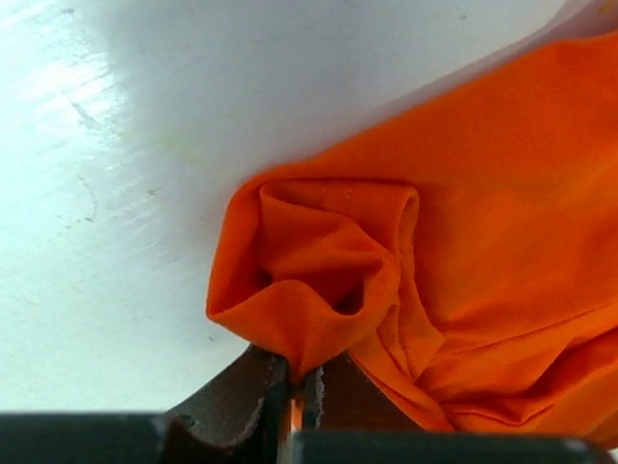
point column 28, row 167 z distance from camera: 11.1 cm
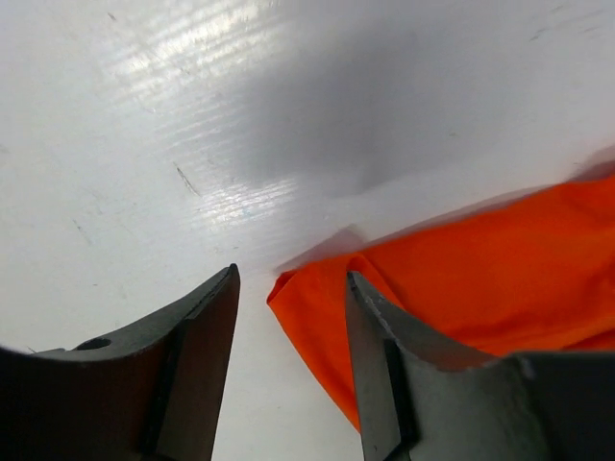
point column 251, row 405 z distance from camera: 27.0 cm
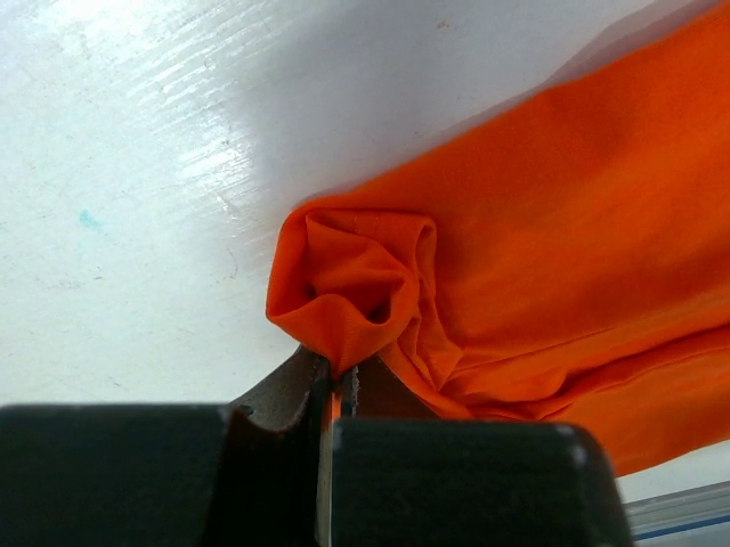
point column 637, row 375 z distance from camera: 17.9 cm
